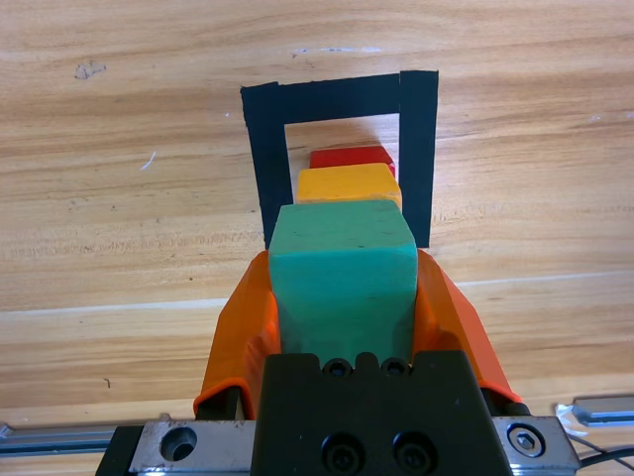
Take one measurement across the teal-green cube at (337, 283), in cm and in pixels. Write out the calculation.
Actual span ≈ 4.0 cm
Edge pixels: (272, 286), (417, 280)
Span in the image = sqrt((417 - 272)^2 + (286 - 280)^2) = 145 px
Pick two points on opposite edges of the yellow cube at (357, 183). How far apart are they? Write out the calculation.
Actual span ≈ 4.3 cm
Edge pixels: (298, 181), (398, 186)
Span in the image = sqrt((398 - 298)^2 + (186 - 181)^2) = 100 px
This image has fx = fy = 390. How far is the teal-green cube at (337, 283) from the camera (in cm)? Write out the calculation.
Depth = focal length * actual span / span in the image = 390 * 4.0 / 145 = 10.8 cm
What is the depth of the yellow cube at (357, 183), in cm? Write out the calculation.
Depth = focal length * actual span / span in the image = 390 * 4.3 / 100 = 16.8 cm
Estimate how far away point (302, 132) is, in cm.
21.3
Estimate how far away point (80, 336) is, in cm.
27.7
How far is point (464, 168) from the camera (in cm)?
22.1
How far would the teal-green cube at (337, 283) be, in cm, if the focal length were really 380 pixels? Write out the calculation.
Depth = focal length * actual span / span in the image = 380 * 4.0 / 145 = 10.5 cm
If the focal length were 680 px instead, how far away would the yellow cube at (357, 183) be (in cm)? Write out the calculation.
Depth = focal length * actual span / span in the image = 680 * 4.3 / 100 = 29.2 cm
